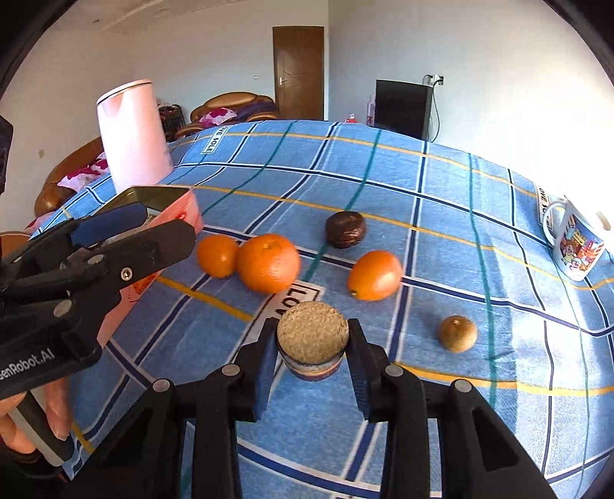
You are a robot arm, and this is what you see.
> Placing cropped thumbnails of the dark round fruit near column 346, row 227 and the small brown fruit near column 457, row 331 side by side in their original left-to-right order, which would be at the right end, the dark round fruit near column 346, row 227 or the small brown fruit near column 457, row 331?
the small brown fruit
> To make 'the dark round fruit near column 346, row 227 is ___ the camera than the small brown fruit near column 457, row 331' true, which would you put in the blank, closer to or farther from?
farther from
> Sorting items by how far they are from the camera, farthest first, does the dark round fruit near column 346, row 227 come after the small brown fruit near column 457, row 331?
no
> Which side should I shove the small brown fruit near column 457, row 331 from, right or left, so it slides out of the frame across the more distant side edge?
right
